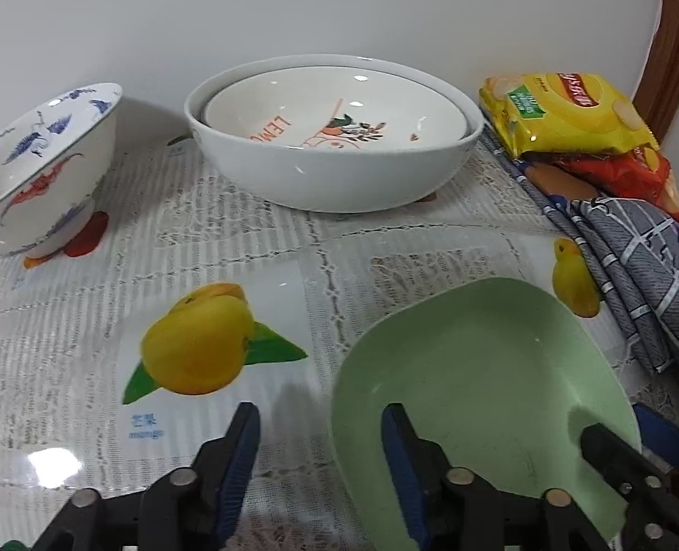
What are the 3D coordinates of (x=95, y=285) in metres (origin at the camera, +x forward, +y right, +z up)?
(0.171, -0.149, -0.001)

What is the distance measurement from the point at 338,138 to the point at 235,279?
0.151 m

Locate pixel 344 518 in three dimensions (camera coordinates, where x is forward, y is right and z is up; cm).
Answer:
(11.0, 0.3, -9.5)

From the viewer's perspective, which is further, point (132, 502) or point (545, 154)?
point (545, 154)

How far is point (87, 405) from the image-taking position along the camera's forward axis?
12.4 cm

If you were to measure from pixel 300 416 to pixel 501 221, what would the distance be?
200 millimetres

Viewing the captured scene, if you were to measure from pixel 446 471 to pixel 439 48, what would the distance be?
36.7cm

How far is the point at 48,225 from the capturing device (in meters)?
0.154

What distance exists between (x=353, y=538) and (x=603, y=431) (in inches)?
4.61

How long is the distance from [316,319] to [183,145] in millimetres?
220

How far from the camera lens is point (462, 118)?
0.211 meters

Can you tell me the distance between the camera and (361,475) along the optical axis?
0.113 meters

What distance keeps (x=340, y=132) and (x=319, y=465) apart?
0.246 metres

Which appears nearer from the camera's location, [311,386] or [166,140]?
[311,386]

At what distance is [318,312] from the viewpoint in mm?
167

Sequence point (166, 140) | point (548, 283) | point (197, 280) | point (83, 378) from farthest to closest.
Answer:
point (166, 140) → point (548, 283) → point (197, 280) → point (83, 378)

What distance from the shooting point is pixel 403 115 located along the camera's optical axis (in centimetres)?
26.1

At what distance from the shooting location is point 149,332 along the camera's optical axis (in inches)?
5.79

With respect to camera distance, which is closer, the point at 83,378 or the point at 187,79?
the point at 83,378

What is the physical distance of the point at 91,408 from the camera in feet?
0.405

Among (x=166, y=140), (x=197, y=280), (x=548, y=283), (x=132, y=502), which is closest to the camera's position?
(x=132, y=502)

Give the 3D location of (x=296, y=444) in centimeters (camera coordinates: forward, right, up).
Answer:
(12.8, -1.7, -7.0)

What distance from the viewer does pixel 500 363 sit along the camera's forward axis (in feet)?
0.503
